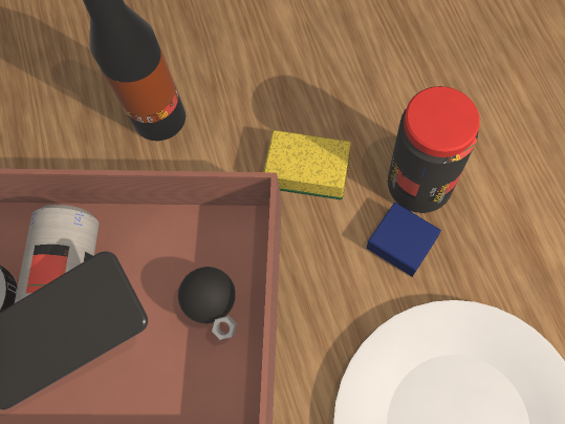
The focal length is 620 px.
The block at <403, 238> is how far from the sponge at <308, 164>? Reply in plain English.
Straight-line distance, the sponge at <308, 164> to the block at <403, 238>: 12.6 cm.
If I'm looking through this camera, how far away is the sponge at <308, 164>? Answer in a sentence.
From where the picture was taken, the sponge at <308, 164> is about 65.2 cm away.
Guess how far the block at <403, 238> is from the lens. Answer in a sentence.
The block at <403, 238> lies at roughly 62.2 cm from the camera.
